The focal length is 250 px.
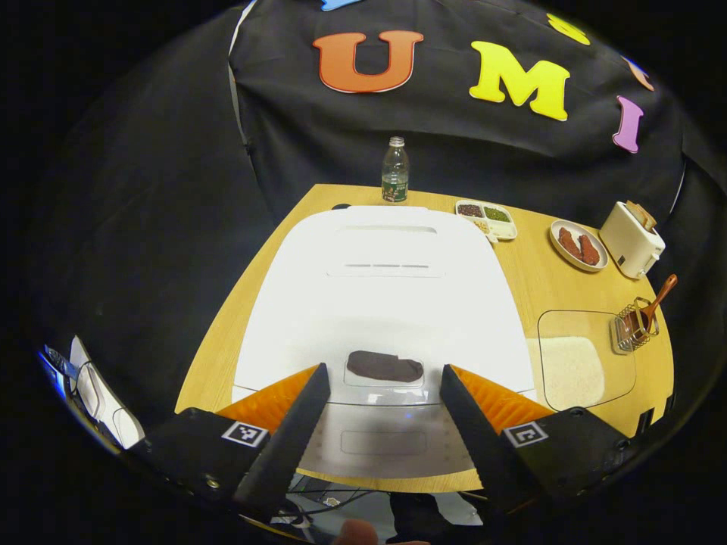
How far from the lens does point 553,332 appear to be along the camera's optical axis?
0.31 meters

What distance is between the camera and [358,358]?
168mm

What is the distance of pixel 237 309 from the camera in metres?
0.40

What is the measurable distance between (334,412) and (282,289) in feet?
0.42

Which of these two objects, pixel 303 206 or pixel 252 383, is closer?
pixel 252 383

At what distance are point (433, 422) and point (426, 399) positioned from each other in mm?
20

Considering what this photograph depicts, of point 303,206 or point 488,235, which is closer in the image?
point 488,235

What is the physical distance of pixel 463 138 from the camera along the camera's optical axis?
1.842 ft

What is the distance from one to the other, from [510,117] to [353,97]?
18.26 inches

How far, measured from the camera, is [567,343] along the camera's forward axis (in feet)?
0.93

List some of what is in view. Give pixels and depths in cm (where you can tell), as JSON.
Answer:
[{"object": "wire chopstick holder", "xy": [633, 326]}, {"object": "wooden spoon", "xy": [665, 289]}, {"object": "water bottle", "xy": [394, 169]}, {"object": "white toaster", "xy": [633, 239]}, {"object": "white rice cooker", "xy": [380, 288], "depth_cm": 21.3}]

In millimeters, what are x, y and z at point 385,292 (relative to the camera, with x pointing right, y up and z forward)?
(19, -20, 209)

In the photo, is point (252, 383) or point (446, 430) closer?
point (446, 430)

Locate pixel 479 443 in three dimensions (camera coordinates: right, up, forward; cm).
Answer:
(4.9, -8.7, 7.3)

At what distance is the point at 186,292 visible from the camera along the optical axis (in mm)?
653

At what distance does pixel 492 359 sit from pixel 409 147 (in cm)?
69.0

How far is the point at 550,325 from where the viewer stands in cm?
31.9

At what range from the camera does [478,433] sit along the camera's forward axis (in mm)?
77
